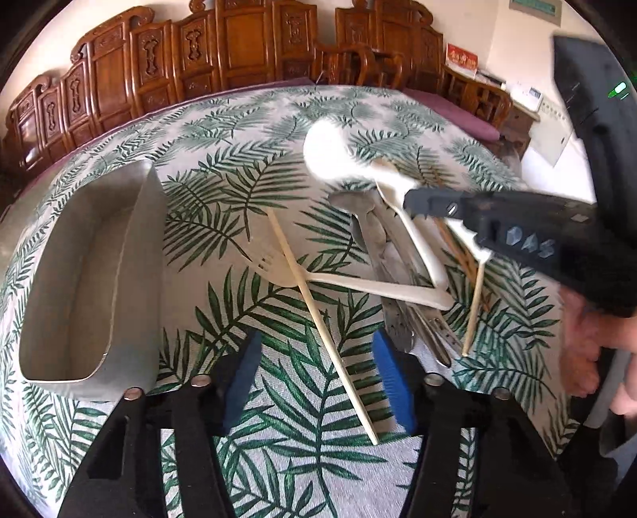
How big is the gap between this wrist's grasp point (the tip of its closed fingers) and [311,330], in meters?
0.022

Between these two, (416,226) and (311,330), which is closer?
(311,330)

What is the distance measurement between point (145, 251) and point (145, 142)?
13.35 inches

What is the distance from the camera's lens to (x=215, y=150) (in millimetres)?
279

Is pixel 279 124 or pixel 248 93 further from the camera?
pixel 248 93

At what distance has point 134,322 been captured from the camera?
0.109 metres

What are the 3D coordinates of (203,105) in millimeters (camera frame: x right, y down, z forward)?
(-255, -368, 409)

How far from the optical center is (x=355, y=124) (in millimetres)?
343

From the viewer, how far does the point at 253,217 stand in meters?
0.206

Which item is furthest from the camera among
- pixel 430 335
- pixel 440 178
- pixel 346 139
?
pixel 346 139

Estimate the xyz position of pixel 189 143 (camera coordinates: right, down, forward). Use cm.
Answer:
(-19.5, -19.3, 29.6)

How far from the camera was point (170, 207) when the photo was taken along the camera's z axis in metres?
0.213

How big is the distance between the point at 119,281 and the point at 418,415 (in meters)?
0.152

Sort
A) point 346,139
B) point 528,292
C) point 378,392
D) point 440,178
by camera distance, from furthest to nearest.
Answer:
point 346,139 → point 440,178 → point 528,292 → point 378,392

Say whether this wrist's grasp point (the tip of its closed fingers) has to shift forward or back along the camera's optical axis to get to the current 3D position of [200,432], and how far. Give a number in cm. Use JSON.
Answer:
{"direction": "back", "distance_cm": 8.0}

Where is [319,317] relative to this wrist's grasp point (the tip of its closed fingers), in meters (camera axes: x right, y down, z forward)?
(0.001, -0.005, 0.024)

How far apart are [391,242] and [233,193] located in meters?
0.158

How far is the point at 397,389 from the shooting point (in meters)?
0.081

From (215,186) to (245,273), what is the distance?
4.78 inches

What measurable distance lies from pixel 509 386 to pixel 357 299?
142 millimetres

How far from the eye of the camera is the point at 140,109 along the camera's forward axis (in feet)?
2.444

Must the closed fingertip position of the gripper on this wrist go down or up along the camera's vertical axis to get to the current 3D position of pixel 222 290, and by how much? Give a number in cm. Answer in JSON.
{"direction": "up", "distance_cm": 2.1}

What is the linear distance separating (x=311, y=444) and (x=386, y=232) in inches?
6.68

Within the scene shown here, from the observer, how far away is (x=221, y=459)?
0.331 feet

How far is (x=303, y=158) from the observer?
0.875 feet

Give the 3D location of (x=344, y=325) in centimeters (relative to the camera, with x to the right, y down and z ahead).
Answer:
(1.7, 3.5, 15.5)
